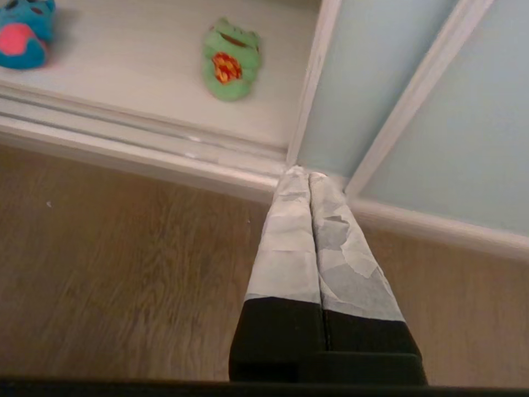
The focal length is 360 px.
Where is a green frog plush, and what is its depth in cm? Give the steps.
Position in the image: (231, 44)
Opposite edges: (230, 100), (232, 25)
Apparent size = √((232 − 230)² + (100 − 25)²) = 75 px
Actual size ≈ 16.4 cm
Depth = focal length × actual size / apparent size = 360 × 16.4 / 75 = 78.7 cm
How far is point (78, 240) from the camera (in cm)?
70.3
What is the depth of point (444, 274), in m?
0.759
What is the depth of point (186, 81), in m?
0.794
